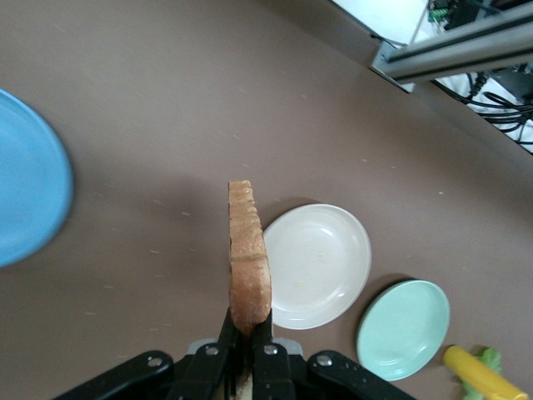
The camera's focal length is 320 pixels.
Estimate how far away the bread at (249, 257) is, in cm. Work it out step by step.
Physical size ≈ 1.6 cm
Edges: (230, 258), (266, 257)
Size in pixels = √((266 - 230)² + (258 - 257)²) = 36 px
Depth = focal length × physical size / size in pixels = 320 × 1.6 / 36 = 14.2 cm
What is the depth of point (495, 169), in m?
0.613
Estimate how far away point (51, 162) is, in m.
0.348
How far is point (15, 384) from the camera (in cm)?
40.1
